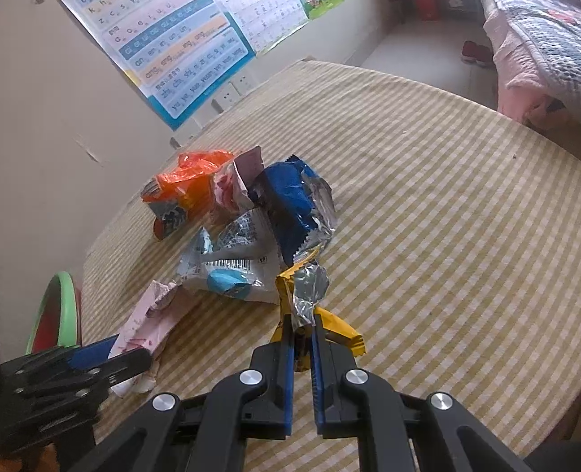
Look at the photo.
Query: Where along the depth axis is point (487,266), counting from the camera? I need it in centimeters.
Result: about 13.9 centimeters
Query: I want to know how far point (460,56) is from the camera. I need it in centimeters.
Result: about 102.2 centimeters
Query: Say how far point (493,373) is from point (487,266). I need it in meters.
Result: about 0.066 meters
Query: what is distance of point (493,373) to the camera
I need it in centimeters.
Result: about 10.6 centimeters
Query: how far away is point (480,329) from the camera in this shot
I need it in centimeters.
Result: about 12.3 centimeters
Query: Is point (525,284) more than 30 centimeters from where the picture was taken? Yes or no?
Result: no
